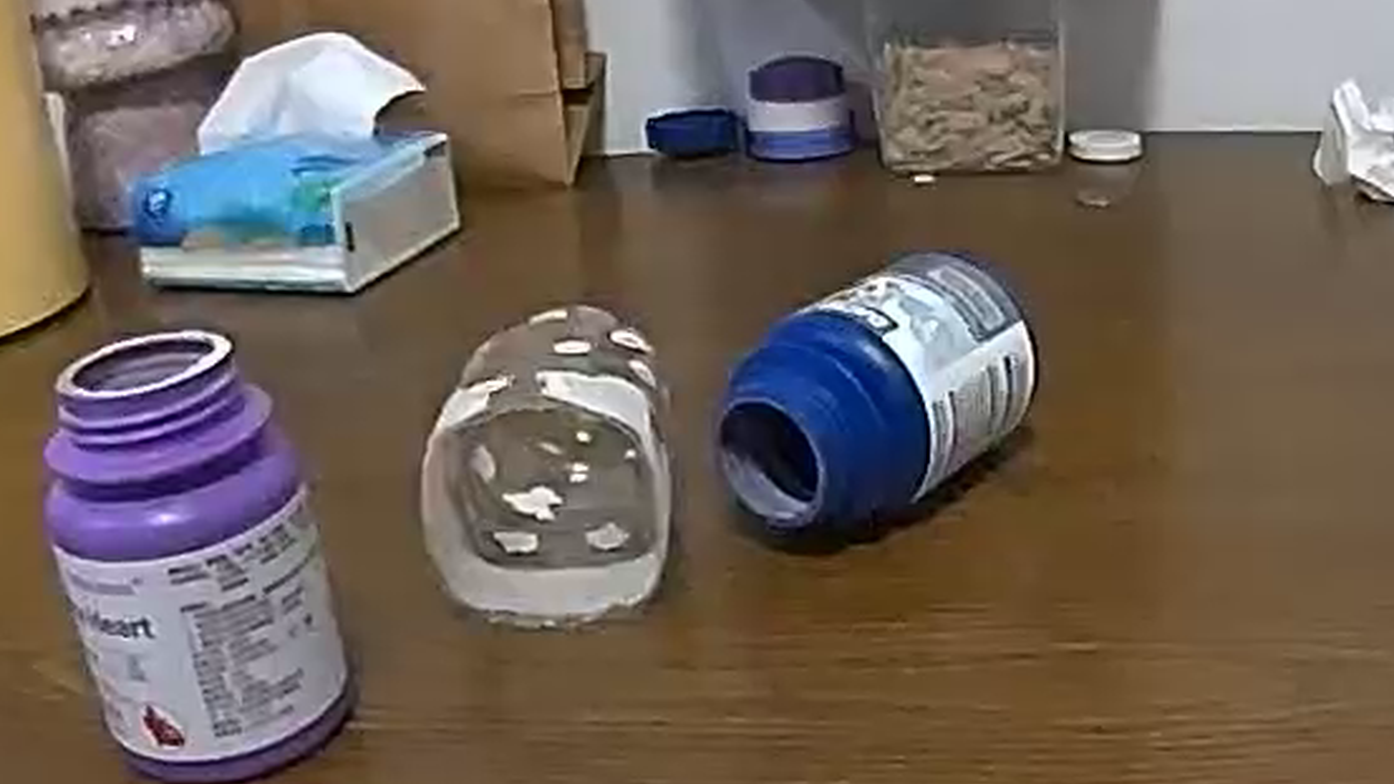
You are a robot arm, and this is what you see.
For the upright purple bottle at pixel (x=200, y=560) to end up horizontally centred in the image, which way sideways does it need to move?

right

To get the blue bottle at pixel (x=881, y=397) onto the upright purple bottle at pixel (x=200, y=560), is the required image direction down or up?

down

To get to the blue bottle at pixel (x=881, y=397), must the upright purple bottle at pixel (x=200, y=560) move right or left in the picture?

right

